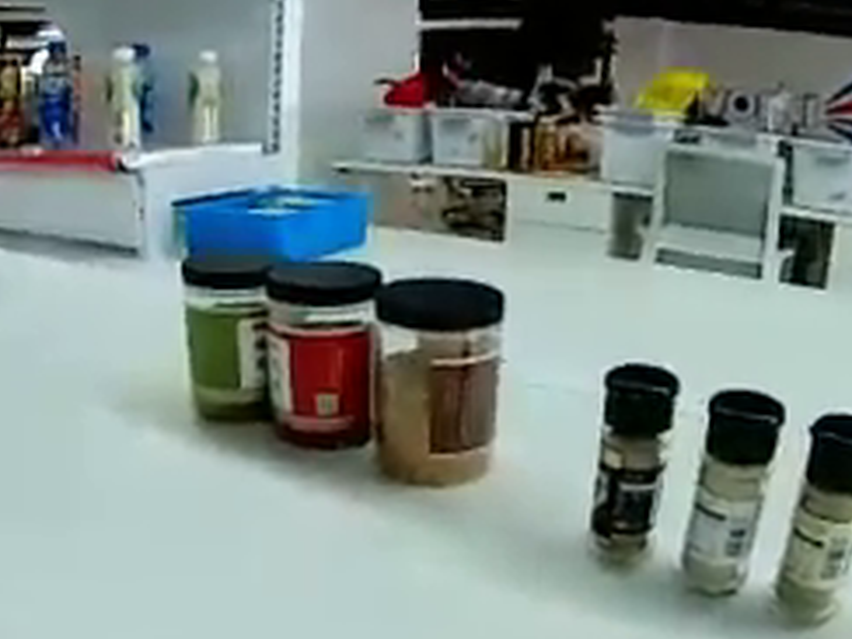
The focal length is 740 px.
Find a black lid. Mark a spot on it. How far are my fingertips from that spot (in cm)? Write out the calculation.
Where the fingertips would meet: at (526, 619), depth ≈ 12.8 cm
Black lid: at (417, 302), depth ≈ 46.7 cm
Forward = object depth - fingertip depth = 46.7 - 12.8 = 33.9 cm
Right of the fingertips ≈ -4.2 cm
Down from the fingertips ≈ -6.6 cm
Total distance = √(forward² + right² + down²) = √(33.9² + (-4.2)² + (-6.6)²) = 34.8 cm
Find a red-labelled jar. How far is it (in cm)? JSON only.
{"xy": [316, 298], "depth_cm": 48.8}
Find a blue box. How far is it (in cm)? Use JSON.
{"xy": [256, 221], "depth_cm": 104.2}
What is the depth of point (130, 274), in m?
1.011
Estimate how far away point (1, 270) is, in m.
1.002
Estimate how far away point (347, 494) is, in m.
0.464
